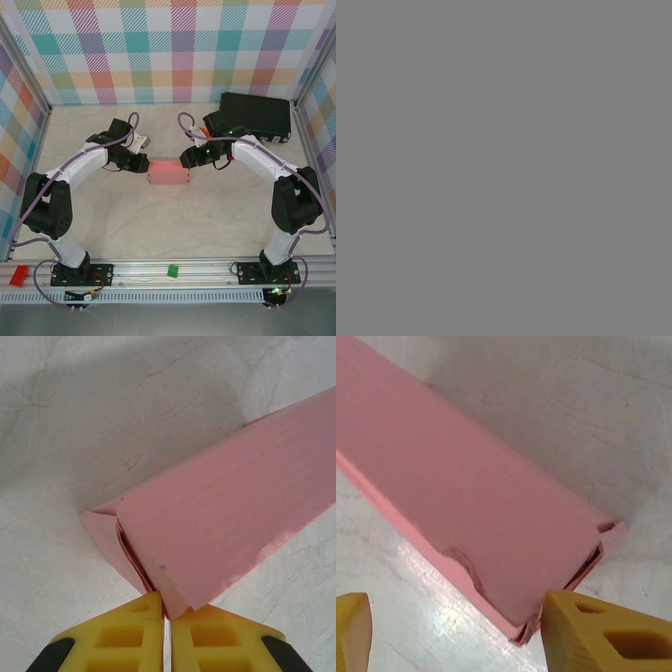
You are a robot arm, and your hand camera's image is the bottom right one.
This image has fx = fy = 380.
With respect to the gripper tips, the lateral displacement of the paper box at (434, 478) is 0.7 centimetres left.
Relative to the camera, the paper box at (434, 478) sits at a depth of 12.9 centimetres.
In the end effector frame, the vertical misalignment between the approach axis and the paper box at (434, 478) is 1.3 centimetres up.
